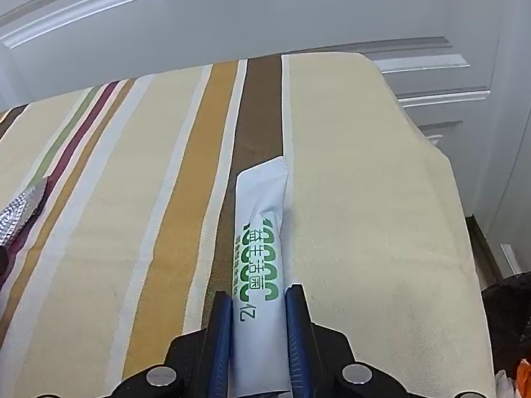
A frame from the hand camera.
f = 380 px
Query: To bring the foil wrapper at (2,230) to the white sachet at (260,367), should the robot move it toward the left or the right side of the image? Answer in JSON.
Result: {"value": "right"}
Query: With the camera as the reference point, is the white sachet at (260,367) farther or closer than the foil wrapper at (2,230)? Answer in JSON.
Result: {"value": "closer"}
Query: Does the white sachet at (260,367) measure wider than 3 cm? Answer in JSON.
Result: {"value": false}
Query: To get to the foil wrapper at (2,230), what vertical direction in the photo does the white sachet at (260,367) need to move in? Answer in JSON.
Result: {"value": "up"}
